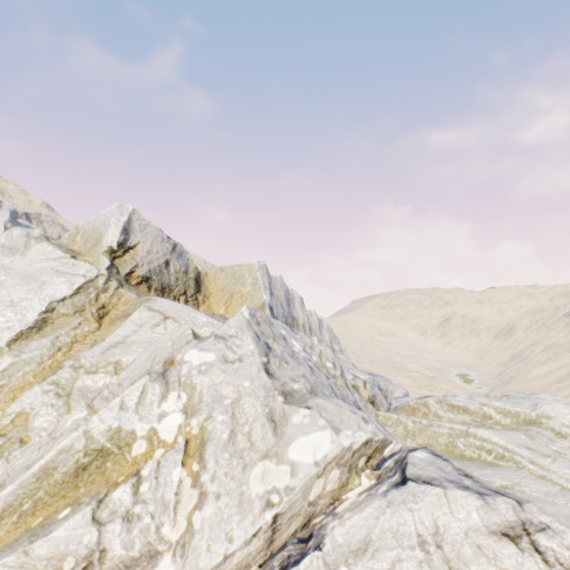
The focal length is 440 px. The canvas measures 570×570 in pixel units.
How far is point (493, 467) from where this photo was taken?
36.9 ft

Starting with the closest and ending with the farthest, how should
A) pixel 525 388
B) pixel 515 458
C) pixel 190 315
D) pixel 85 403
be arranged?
pixel 515 458 < pixel 85 403 < pixel 190 315 < pixel 525 388

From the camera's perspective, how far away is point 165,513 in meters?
6.39

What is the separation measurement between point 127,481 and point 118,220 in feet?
40.9

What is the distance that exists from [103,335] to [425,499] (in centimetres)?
1207

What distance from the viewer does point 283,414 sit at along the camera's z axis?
767 centimetres

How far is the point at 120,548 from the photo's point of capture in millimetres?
6256

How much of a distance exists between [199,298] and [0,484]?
37.0ft

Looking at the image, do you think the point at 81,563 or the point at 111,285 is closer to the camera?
the point at 81,563

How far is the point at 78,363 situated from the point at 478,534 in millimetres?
11671

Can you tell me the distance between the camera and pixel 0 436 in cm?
1146

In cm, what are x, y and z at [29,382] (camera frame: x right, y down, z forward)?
(-794, 305, 1299)

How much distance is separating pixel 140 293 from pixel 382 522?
43.2 feet

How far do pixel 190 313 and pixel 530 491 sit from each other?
10411mm

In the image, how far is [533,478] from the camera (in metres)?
10.4

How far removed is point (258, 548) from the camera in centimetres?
638

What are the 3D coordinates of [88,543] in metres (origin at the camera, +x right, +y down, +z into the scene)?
(-2.96, 3.88, 6.23)

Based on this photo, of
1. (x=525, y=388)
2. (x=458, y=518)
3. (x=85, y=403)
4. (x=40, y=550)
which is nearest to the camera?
(x=458, y=518)

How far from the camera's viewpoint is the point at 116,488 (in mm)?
7132

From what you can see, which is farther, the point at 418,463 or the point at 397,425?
the point at 397,425

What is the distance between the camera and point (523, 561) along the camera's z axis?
5.28 metres

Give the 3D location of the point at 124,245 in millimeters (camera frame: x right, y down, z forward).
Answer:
(-6368, -1509, 16984)

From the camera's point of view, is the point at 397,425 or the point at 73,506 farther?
the point at 397,425
